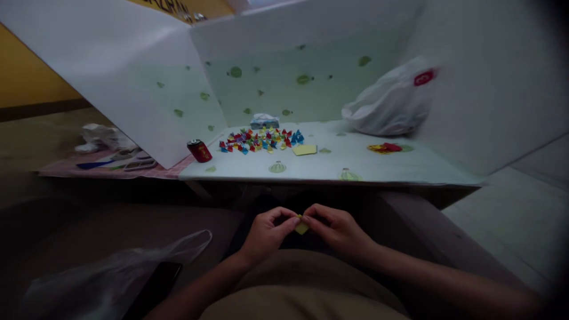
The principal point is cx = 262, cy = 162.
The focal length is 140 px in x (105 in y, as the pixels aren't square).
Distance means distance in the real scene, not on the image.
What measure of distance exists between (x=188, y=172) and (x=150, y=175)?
161mm

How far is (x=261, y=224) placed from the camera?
0.783ft

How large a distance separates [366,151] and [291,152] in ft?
0.88

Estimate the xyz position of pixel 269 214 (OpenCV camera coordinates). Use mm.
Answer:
(12, 124, 251)

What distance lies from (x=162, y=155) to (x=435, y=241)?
0.83 metres

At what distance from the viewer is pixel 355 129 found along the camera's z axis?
64.3 cm

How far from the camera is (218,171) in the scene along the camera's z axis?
52.2cm

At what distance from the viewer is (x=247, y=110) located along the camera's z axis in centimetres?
87.4

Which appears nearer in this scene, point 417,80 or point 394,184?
point 394,184

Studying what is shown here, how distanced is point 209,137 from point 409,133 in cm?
92.7

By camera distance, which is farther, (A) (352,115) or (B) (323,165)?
(A) (352,115)

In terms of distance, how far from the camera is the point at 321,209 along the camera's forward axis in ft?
0.77

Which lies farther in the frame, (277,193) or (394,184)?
(277,193)

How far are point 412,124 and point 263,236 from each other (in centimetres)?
70.6

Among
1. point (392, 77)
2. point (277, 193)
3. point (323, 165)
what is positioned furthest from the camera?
point (277, 193)

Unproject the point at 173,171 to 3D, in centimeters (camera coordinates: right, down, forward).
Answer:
(-36.4, 4.8, 56.2)

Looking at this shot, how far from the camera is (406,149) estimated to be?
0.48m

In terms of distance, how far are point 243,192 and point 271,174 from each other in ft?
2.79

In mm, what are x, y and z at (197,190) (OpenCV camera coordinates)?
(-351, 192, 740)

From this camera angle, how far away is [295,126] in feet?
2.58

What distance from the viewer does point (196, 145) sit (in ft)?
1.78

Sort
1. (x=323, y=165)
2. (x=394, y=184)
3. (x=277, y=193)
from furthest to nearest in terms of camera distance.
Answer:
1. (x=277, y=193)
2. (x=323, y=165)
3. (x=394, y=184)

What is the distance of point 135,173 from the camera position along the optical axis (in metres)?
0.60
